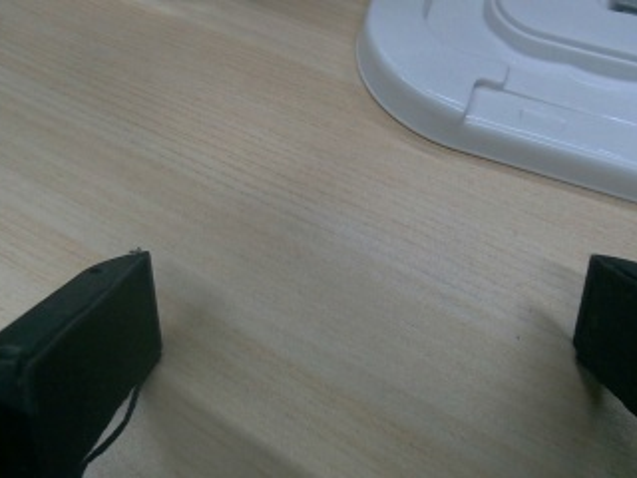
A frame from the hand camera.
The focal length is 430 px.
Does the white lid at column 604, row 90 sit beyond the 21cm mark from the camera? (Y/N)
N
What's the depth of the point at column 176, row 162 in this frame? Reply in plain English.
Roughly 12.0cm from the viewpoint.
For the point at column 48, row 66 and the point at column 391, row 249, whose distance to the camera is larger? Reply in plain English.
Probably the point at column 48, row 66.
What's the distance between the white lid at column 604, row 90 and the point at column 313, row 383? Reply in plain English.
I get 11.3cm.
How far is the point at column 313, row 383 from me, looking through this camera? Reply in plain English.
Depth: 9.3cm.
